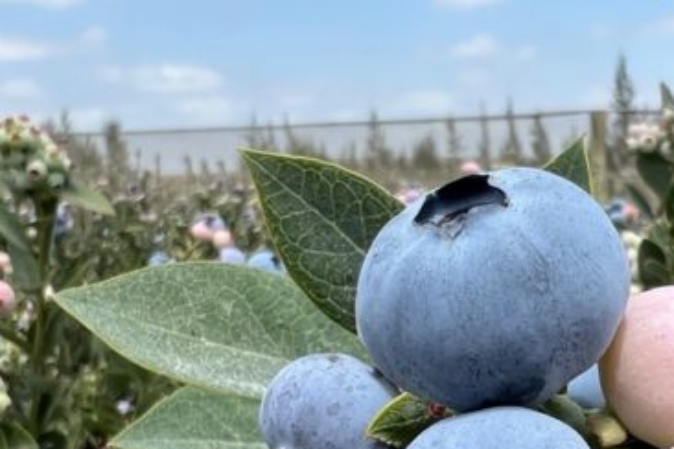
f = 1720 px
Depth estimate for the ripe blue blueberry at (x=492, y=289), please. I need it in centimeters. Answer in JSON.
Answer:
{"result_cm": 12.0}
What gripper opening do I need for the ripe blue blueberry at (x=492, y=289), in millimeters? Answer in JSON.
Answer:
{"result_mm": 19}
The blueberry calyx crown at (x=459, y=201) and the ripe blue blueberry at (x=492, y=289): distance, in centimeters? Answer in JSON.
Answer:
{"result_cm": 0.7}
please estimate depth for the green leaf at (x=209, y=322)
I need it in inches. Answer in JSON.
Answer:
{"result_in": 5.6}
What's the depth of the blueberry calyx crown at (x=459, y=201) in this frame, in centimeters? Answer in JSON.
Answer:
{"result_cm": 12.3}
